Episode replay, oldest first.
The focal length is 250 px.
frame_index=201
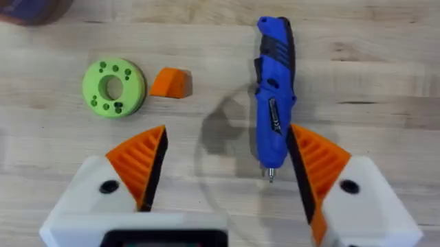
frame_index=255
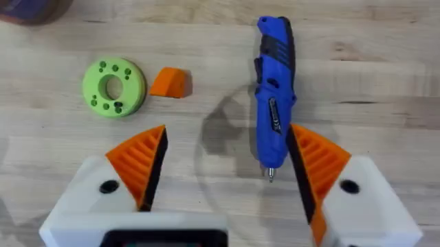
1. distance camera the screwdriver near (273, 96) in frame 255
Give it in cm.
Roughly 32.9cm.
